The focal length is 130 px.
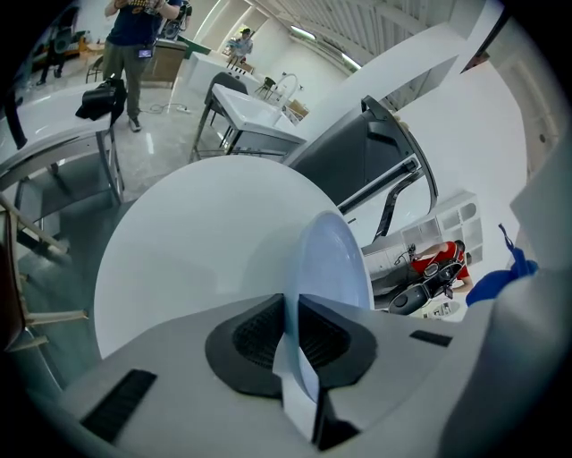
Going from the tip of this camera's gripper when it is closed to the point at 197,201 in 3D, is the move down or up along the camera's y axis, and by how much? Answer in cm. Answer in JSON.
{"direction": "up", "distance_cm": 8.2}

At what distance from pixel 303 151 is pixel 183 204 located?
1198mm

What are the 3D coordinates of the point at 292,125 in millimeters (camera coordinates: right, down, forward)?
(57, -911, 1027)

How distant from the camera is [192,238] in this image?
4.49 inches

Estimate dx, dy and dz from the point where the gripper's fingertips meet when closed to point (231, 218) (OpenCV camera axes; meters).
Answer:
(-0.070, -0.064, 0.038)

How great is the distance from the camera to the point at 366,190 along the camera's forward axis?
60.1 cm

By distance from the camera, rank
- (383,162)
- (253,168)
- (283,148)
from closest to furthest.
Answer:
(253,168) → (383,162) → (283,148)

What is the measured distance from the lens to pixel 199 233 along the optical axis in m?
0.120

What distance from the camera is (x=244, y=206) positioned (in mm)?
163

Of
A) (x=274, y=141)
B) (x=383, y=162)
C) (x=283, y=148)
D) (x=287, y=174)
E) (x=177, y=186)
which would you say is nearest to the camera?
(x=177, y=186)

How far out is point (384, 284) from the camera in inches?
50.74

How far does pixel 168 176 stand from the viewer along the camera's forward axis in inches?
4.29

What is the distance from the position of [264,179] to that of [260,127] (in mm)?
661

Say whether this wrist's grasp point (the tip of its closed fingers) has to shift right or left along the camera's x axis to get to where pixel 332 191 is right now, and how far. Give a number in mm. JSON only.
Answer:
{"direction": "right", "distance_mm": 238}

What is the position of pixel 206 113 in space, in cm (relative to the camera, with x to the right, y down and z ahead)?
(-56.5, -81.2, 69.3)

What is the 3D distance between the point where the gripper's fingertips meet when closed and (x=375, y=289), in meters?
1.780

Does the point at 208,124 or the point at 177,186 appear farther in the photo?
the point at 208,124

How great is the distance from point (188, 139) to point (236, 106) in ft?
2.977

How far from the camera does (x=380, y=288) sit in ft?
4.361

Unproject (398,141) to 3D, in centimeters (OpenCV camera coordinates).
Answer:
(49.9, -38.7, 43.8)

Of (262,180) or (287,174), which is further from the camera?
(287,174)

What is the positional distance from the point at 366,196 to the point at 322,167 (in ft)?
0.911

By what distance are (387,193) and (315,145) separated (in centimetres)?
74.6

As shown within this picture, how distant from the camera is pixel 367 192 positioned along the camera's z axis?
0.605 m

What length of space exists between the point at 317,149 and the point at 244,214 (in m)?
0.704

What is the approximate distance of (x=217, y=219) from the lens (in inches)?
5.39
